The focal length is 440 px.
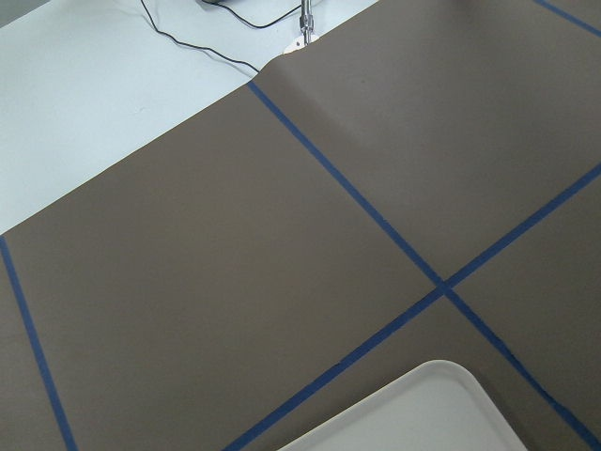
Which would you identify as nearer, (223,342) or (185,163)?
(223,342)

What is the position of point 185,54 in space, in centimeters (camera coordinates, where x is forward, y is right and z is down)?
(85.2, -22.5, -34.0)

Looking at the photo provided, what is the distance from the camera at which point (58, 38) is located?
3.102 ft

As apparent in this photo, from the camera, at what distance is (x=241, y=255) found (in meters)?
0.51

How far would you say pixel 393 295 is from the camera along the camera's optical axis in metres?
0.45

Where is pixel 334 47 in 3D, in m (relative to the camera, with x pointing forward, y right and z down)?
(0.636, 0.049, -0.263)

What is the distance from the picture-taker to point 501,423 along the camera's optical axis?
380 mm

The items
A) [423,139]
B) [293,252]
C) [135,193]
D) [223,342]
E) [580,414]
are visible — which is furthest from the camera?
[135,193]

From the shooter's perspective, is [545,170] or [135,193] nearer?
[545,170]

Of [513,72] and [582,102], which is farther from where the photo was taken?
[513,72]

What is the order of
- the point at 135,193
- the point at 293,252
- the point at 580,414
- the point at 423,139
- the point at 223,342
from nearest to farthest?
the point at 580,414 → the point at 223,342 → the point at 293,252 → the point at 423,139 → the point at 135,193

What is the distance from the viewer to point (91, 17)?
96.2cm

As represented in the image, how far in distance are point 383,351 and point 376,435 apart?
0.248 ft

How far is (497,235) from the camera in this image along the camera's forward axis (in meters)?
0.47

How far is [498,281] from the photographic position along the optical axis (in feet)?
1.45

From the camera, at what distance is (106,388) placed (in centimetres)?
45.9

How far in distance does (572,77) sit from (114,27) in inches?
34.14

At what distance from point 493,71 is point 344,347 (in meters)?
0.41

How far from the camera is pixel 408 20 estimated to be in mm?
637

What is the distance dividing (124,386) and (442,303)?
34.0cm

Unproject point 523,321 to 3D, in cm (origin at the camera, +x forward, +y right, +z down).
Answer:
(42.0, 21.4, 9.0)

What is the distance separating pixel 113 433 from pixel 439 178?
44.4cm

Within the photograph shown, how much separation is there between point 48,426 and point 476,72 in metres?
0.65
